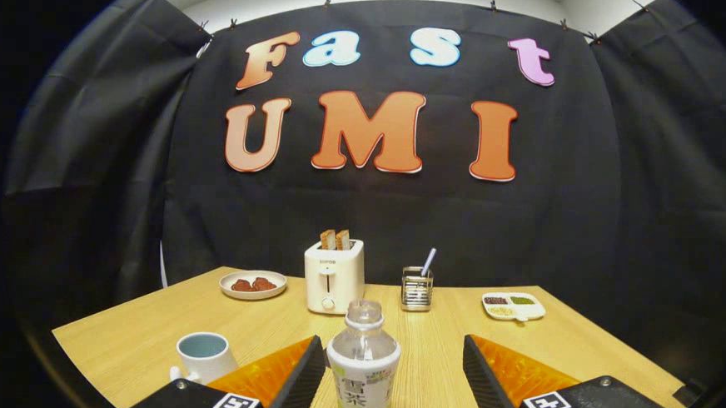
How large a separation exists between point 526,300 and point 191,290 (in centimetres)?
94.9

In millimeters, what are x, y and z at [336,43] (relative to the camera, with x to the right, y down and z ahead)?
(-124, -721, 890)

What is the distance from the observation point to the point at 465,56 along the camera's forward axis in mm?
783

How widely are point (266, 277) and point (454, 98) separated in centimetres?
87.4

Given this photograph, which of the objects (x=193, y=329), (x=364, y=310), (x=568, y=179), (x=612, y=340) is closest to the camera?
(x=364, y=310)

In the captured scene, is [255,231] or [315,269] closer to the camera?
[315,269]

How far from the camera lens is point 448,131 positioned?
0.78 metres

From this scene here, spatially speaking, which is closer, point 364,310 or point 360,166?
point 364,310

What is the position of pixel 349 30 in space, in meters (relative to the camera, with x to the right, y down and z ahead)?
(-0.083, -0.806, 0.885)

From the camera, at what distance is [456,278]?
29.89 inches

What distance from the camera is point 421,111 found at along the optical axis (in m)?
0.80

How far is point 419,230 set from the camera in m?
0.78

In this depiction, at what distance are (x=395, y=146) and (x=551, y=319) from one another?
67.9cm

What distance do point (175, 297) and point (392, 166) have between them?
2.603 ft

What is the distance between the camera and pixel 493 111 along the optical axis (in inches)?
29.58

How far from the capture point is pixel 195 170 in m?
1.00

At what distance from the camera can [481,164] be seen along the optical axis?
754 millimetres
